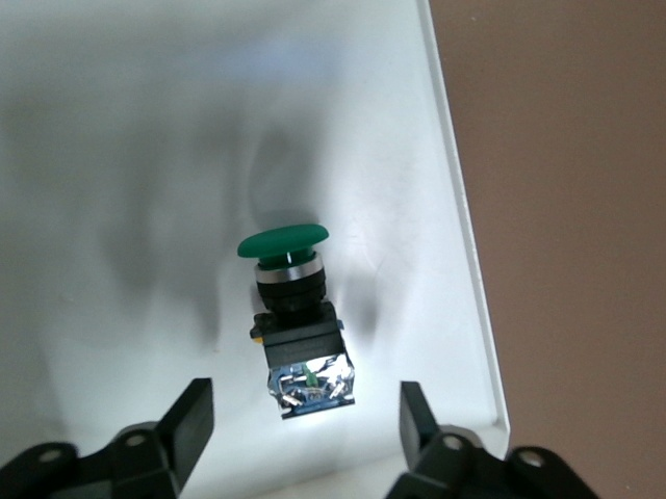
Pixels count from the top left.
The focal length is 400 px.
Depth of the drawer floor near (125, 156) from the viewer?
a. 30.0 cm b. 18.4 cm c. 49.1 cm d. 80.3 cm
b
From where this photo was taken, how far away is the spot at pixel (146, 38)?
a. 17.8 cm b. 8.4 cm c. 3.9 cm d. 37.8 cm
a
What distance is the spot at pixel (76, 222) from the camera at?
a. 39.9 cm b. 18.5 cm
b
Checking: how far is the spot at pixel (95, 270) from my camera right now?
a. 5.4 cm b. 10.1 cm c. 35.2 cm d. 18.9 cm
d
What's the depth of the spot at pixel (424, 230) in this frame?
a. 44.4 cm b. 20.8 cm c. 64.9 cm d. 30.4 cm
b
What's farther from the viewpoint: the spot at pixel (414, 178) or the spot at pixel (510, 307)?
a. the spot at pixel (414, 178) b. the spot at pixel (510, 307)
b
